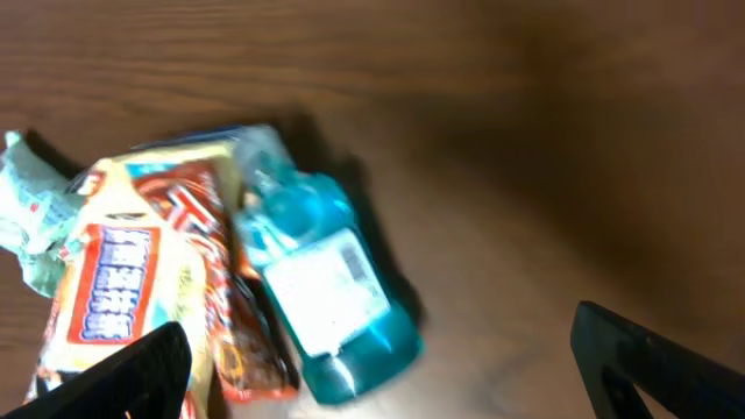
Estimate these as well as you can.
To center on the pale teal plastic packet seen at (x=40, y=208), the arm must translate left.
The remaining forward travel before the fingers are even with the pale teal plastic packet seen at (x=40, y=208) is 16.1 cm.
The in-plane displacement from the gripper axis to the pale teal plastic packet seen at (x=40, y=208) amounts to 22.8 cm left and 3.6 cm down.
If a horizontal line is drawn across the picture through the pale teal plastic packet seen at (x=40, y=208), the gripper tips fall below it.
